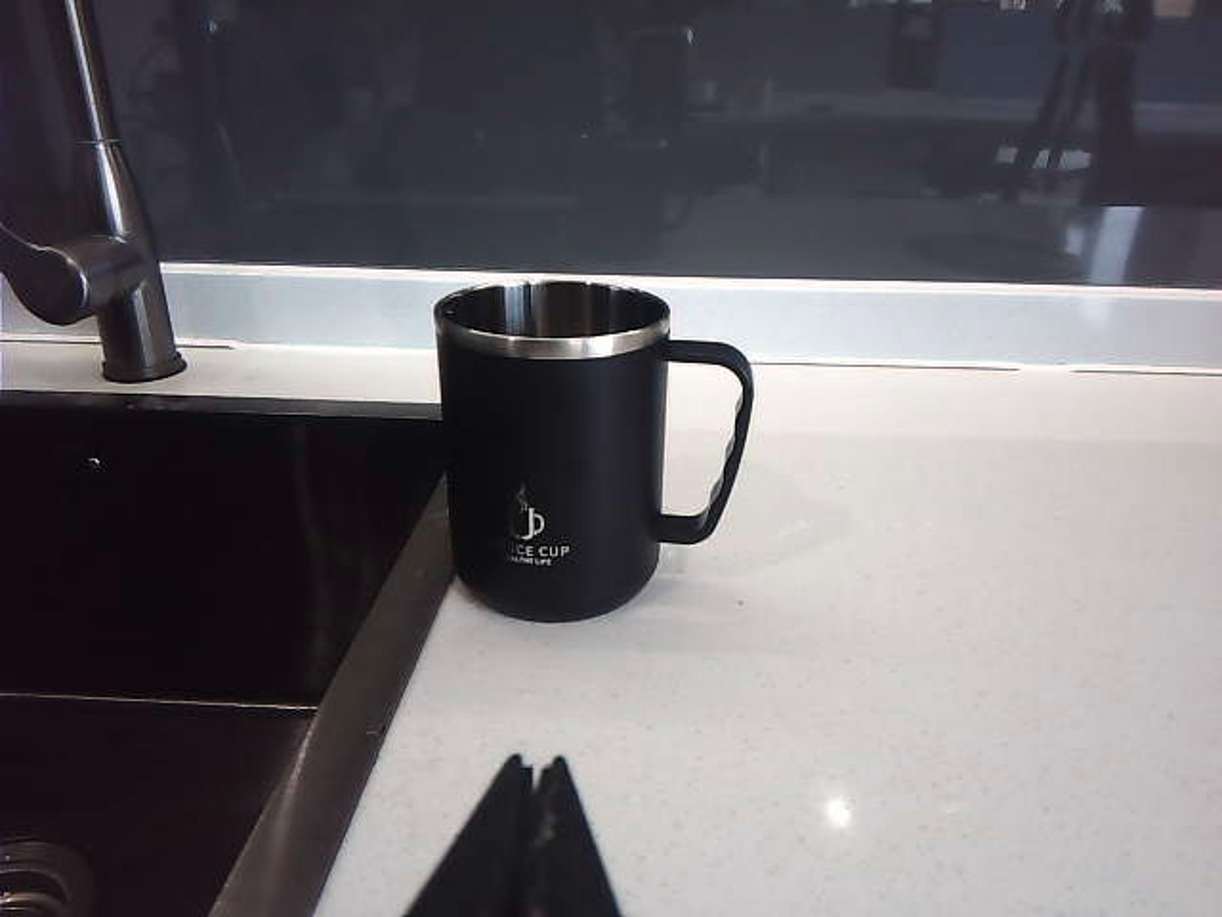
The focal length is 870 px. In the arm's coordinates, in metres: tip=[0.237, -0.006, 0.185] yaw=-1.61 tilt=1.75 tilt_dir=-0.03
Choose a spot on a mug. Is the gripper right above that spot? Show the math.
Mug: at (556, 469)
Where the gripper would land: below the image
Offset right in the image ≈ -0.015 m
Offset up in the image ≈ 0.180 m
Image right, in the arm's axes = (cos(yaw), sin(yaw)) = (cos(-1.61), sin(-1.61)) = (-0.039, -0.999)
Image up, in the arm's axes = (-sin(yaw), cos(yaw)) = (0.999, -0.039)
Move = offset right * image right + offset up * image up = -0.015 * (-0.039, -0.999) + 0.180 * (0.999, -0.039) = (0.180, 0.008) m
Target = tip + move = (0.237, -0.006) + (0.180, 0.008) = (0.417, 0.002) m
Length of the move = sqrt(0.180^2 + 0.008^2) = 0.180 m
Lined up (within 0.02 m)? 0.180 >= 0.02, so no
